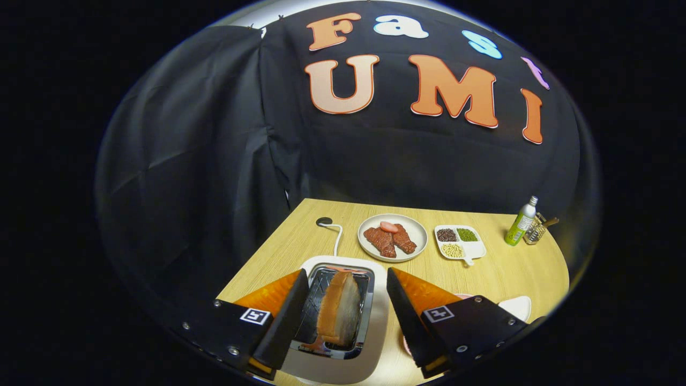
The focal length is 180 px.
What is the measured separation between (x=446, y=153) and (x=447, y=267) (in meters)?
0.469

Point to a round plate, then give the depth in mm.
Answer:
(418, 236), 471 mm

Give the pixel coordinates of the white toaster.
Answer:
[375,332]

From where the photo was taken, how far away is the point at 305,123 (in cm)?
70.8

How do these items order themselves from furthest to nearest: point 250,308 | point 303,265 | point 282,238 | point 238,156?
point 238,156 > point 282,238 > point 303,265 > point 250,308

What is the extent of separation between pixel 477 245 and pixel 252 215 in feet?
3.023

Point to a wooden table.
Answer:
(514, 268)

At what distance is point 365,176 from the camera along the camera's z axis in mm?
757

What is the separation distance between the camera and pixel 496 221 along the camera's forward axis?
489 mm

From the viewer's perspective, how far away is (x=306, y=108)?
2.172 ft

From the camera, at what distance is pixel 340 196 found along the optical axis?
86.8 cm

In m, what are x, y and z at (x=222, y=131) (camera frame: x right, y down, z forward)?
(-0.508, -0.324, 0.527)

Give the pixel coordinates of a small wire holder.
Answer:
(536,231)

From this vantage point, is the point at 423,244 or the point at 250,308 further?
the point at 423,244

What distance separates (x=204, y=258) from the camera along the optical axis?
1.779 feet

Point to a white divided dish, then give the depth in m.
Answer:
[476, 251], 0.372 m

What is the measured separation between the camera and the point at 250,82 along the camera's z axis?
0.534 m

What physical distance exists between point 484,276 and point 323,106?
34.26 inches

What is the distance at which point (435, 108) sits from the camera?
49.1 cm

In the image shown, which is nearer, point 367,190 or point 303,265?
point 303,265

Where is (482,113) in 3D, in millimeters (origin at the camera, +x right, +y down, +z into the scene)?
(500, -367, 422)

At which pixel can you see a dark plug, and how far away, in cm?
[323,221], 57.1 cm

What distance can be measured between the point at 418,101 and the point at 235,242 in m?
1.041
